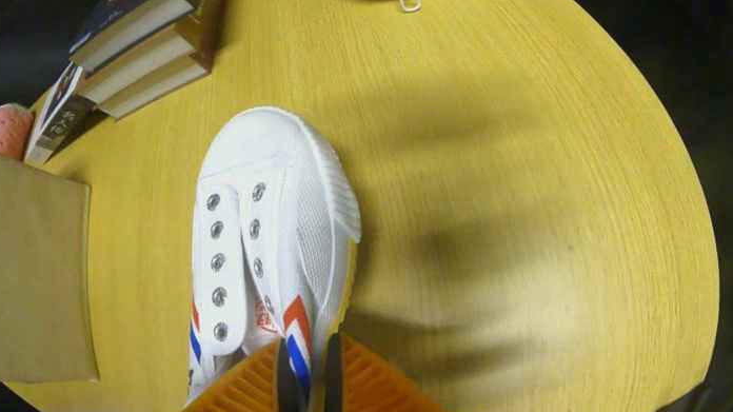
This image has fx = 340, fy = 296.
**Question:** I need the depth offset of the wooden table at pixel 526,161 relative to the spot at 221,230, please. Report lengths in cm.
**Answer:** 5.7 centimetres.

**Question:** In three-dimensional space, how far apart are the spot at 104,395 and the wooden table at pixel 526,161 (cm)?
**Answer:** 48.9 centimetres.

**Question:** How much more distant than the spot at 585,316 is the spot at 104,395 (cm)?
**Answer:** 8.4 centimetres.

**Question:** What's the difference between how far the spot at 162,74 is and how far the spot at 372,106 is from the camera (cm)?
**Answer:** 4.6 centimetres.

